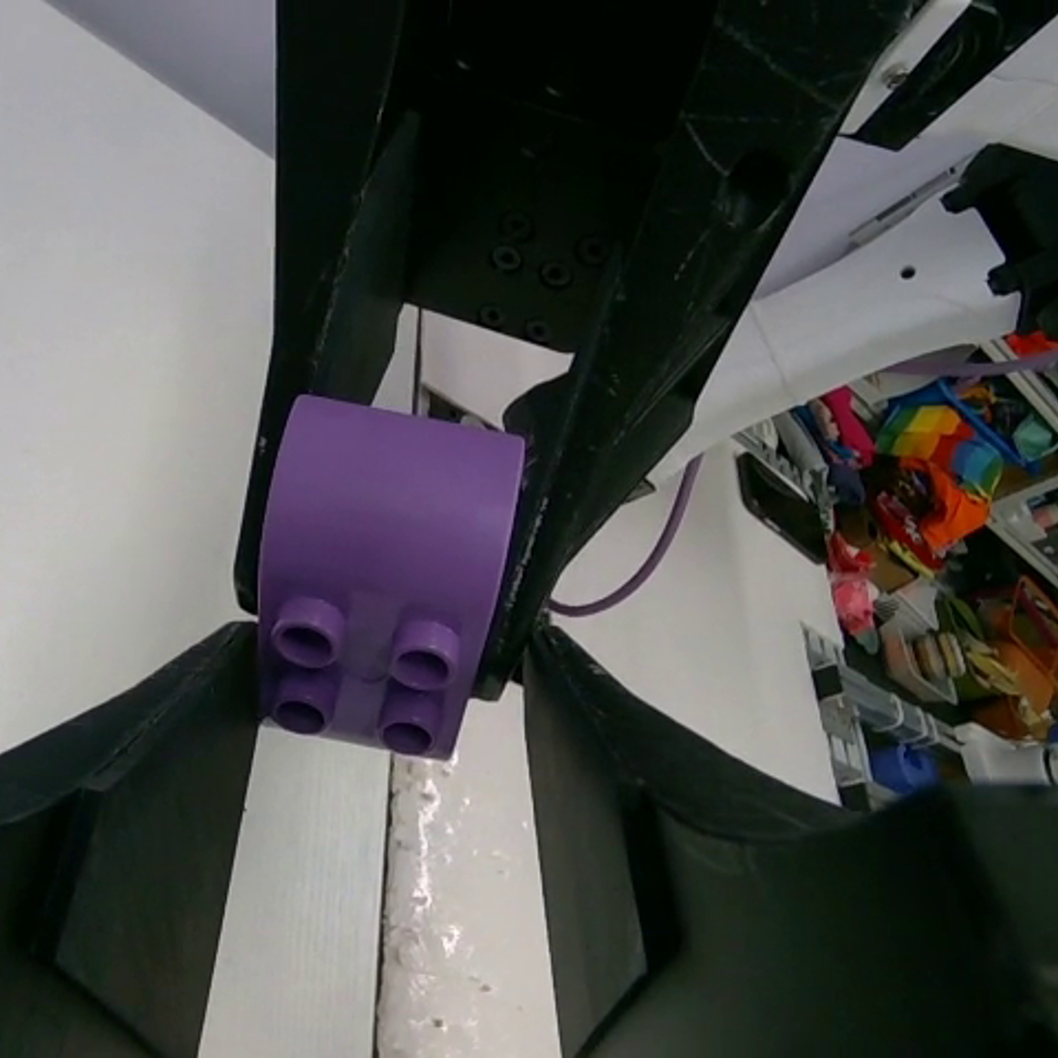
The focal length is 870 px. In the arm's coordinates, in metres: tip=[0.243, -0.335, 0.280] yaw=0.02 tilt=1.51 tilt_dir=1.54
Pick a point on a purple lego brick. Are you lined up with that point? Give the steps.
Purple lego brick: at (391, 508)
Where the gripper would land if lowered straight down: (387, 640)
Gap right in the image ~ -0.026 m
Gap up in the image ~ -0.004 m
Image right, in the arm's axes = (cos(yaw), sin(yaw)) = (cos(0.02), sin(0.02)) = (1.000, 0.020)
Image up, in the arm's axes = (-sin(yaw), cos(yaw)) = (-0.020, 1.000)
Move = gap right * image right + gap up * image up = -0.026 * (1.000, 0.020) + (-0.004) * (-0.020, 1.000) = (-0.026, -0.005) m
New position = tip + move = (0.243, -0.335) + (-0.026, -0.005) = (0.217, -0.340) m
Distance to move = sqrt((-0.026)**2 + (-0.005)**2) = 0.026 m
Lined up (within 0.02 m)? 0.026 >= 0.02, so no
